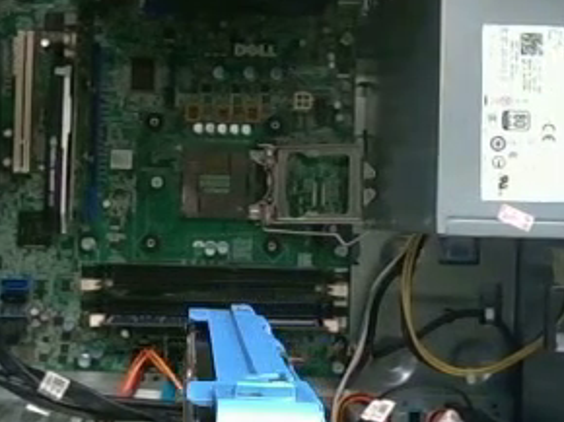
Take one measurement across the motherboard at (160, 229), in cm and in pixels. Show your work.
Real size ≈ 20.2 cm
Endpoints: (156, 347), (169, 16)
Apparent size = √((169 − 156)² + (347 − 16)²) = 331 px
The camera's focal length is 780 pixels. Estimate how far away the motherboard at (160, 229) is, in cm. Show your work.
Depth = focal length × real size / apparent size = 780 × 20.2 / 331 = 47.6 cm
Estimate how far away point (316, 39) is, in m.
0.48
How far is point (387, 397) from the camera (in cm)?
47.3
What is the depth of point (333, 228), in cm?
46.6
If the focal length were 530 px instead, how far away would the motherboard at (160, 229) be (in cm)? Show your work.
Depth = focal length × real size / apparent size = 530 × 20.2 / 331 = 32.3 cm
